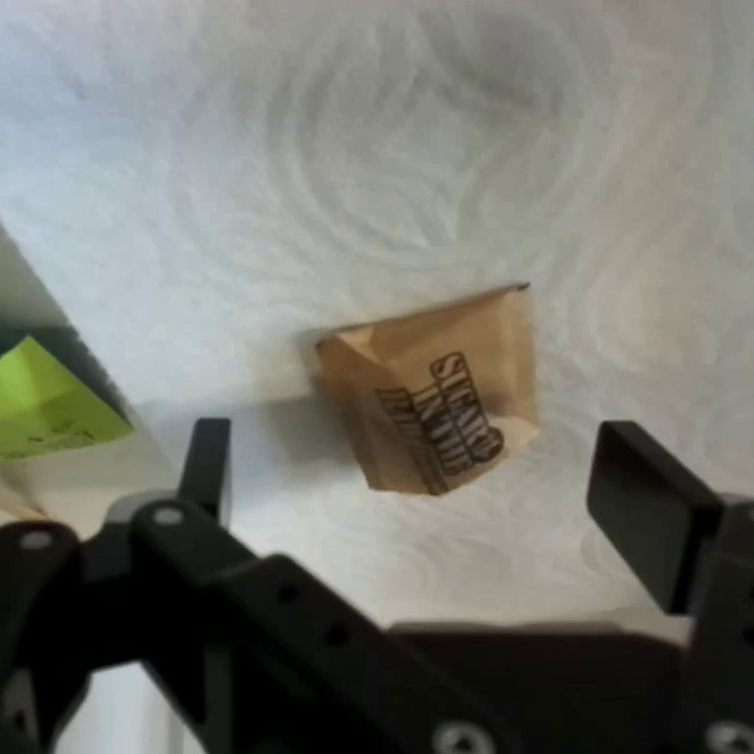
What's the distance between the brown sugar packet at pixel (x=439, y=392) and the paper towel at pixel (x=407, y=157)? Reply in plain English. Roughly 51mm.
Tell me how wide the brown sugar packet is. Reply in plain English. Probably around 44mm.
